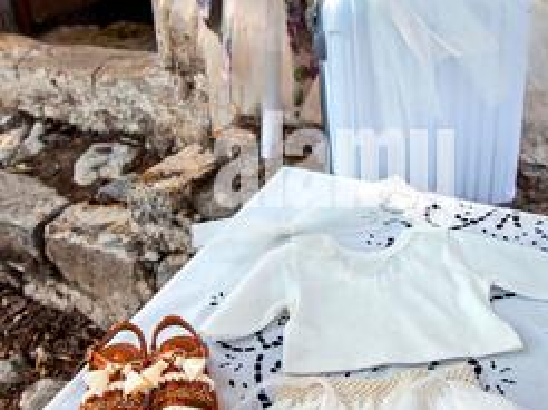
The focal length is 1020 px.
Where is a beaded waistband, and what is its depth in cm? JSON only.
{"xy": [373, 384], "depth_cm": 119.0}
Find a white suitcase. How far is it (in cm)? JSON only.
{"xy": [419, 130], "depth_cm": 179.5}
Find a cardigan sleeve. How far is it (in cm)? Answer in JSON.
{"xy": [522, 268], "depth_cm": 140.0}
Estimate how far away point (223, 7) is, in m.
2.453
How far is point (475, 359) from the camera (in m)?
1.249
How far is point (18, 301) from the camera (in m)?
2.792
